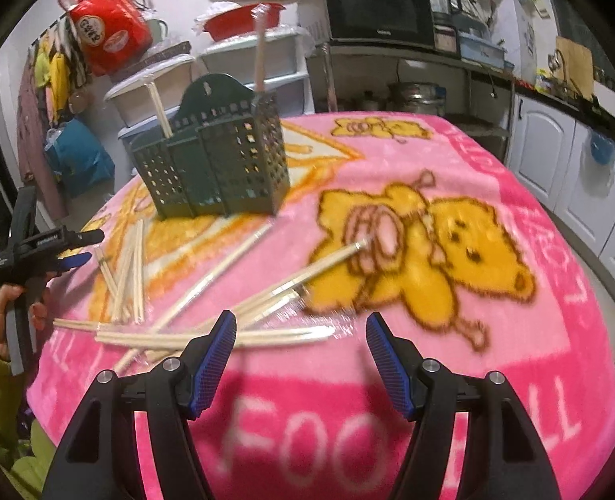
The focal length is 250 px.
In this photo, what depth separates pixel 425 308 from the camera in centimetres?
14.9

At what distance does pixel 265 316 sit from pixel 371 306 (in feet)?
0.235

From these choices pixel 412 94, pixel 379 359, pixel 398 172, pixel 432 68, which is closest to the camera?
pixel 379 359

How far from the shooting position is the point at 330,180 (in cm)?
28.8

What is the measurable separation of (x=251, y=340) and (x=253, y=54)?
798 millimetres

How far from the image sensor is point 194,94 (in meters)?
0.234

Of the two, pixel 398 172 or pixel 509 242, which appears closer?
pixel 509 242

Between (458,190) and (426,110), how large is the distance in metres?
0.809

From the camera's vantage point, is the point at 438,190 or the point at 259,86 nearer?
the point at 259,86

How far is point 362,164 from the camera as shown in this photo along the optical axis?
0.293 metres

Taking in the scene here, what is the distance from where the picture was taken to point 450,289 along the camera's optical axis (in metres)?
0.156

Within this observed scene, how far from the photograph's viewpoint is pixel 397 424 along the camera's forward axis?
0.320 feet

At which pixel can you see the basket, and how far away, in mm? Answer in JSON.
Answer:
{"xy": [215, 168], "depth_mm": 227}

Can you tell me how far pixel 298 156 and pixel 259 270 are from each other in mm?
242

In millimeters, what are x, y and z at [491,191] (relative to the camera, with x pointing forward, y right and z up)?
(233, 226, 73)

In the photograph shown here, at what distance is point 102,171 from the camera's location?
0.801m

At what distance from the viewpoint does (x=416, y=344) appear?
0.131 metres

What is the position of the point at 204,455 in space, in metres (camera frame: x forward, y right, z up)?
(0.091, -0.057, -0.115)
